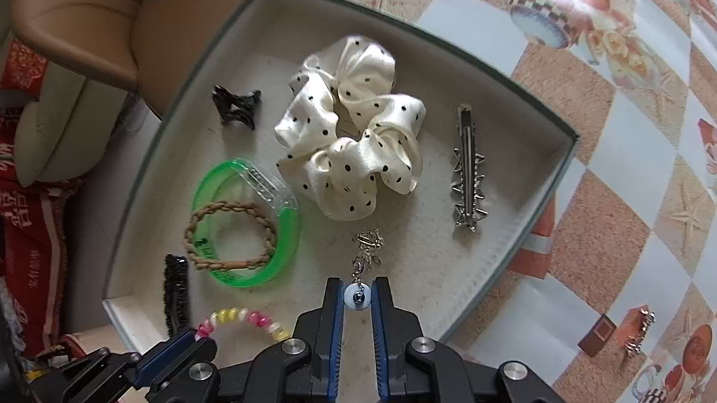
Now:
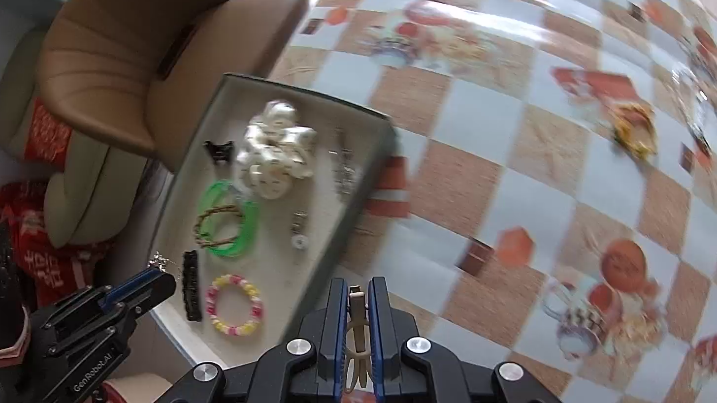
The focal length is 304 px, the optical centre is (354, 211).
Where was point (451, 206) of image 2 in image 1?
[594, 271]
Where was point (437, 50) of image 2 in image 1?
[596, 41]
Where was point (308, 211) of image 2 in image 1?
[396, 244]
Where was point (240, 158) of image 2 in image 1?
[280, 129]
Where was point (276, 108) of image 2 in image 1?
[367, 53]
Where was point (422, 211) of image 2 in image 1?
[562, 272]
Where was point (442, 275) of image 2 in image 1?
[560, 353]
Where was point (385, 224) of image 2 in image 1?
[514, 283]
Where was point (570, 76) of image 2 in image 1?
[710, 134]
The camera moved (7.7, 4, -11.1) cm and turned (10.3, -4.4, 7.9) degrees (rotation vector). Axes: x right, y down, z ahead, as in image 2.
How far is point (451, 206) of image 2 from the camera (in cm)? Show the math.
In image 1: (594, 271)
Lens distortion: too large to triangulate
Estimated depth ≈ 22.4 cm
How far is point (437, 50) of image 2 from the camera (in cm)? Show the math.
In image 1: (596, 41)
Lens distortion: too large to triangulate
Estimated depth ≈ 24.6 cm
